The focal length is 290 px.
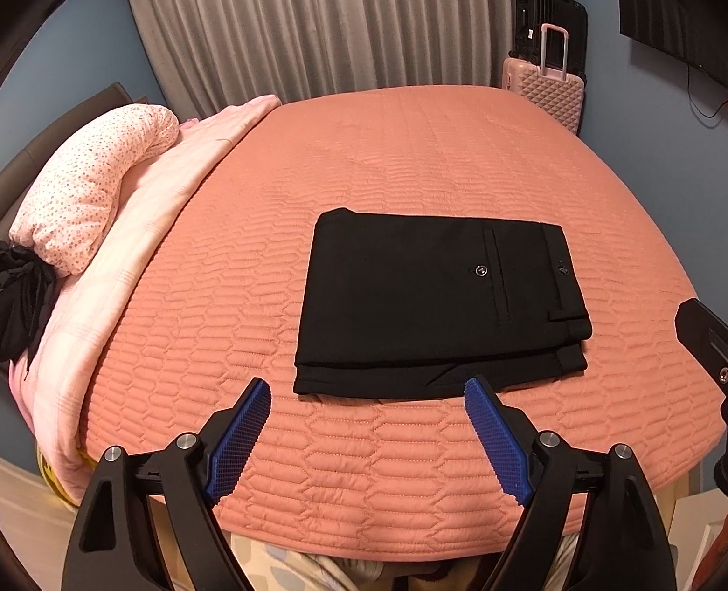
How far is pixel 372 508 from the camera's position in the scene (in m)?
0.214

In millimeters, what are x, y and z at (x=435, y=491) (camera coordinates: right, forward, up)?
(64, 215, -178)

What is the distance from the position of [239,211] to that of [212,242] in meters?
0.089

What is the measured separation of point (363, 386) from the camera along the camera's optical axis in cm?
27.2

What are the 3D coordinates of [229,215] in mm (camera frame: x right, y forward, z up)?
(-277, 536, 167)

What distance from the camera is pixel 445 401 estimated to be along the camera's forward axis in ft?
0.869

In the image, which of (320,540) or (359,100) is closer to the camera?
(320,540)

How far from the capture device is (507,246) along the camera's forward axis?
1.084ft

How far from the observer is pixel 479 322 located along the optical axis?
281 millimetres

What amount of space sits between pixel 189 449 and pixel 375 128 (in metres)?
0.815

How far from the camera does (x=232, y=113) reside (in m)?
1.015

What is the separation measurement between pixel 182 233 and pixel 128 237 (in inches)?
6.52

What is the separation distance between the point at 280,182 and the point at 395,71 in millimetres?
1304

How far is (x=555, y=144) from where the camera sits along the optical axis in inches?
23.25

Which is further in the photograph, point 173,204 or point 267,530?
point 173,204

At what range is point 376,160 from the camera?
57.9 cm

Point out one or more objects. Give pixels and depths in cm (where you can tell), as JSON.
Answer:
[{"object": "pale pink blanket", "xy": [148, 216], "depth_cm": 54.4}, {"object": "orange quilted bedspread", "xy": [414, 169], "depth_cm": 53.3}, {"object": "black pants", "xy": [442, 305], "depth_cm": 30.5}, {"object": "spotted pink pillow", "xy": [92, 188]}]
